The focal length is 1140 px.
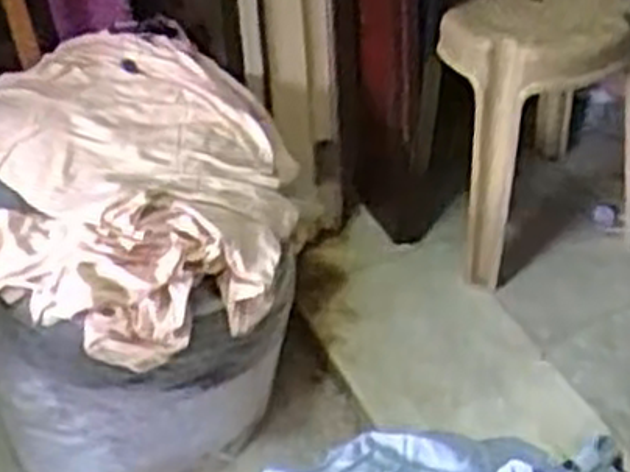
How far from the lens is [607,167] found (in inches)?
79.91

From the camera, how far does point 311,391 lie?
1777 mm

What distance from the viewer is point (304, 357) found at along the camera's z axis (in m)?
1.804

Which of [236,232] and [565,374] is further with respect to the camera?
[565,374]

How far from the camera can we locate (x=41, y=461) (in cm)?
163.3

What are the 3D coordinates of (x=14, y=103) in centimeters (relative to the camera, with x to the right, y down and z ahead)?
(-43.7, -19.3, 168.2)

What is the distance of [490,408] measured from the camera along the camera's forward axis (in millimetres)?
1763

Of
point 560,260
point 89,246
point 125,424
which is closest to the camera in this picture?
point 89,246

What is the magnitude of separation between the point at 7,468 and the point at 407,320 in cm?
66.1

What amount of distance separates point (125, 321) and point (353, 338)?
506mm

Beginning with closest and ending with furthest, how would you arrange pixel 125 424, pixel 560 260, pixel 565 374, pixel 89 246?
pixel 89 246, pixel 125 424, pixel 565 374, pixel 560 260

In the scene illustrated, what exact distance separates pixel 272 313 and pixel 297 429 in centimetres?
30.1

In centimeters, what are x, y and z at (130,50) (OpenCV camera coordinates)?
(-27.4, -27.6, 170.6)

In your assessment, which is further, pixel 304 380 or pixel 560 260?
pixel 560 260

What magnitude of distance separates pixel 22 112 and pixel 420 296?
0.686 metres

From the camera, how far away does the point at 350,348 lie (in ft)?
6.077

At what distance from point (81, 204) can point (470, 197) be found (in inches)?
26.89

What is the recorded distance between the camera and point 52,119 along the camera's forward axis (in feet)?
5.398

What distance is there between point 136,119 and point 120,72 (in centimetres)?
11.3

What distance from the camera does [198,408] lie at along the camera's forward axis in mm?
1610

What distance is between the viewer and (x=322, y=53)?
80.12 inches

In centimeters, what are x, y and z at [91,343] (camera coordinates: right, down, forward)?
(-28.4, 13.7, 146.4)

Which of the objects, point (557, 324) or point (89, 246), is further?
point (557, 324)
